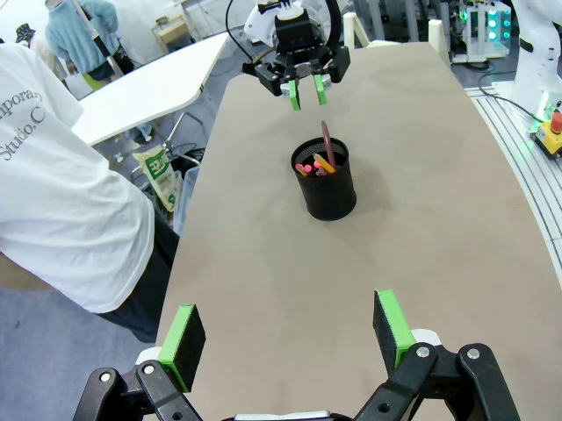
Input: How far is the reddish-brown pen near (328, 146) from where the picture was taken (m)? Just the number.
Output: 0.42
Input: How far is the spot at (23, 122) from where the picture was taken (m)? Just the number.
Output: 0.41
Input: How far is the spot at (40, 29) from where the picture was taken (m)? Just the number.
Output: 2.48
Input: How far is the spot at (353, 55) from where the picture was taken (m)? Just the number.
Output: 0.79
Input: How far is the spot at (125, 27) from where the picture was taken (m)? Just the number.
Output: 3.64
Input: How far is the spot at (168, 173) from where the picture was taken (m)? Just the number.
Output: 1.84
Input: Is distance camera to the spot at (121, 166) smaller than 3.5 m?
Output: Yes.
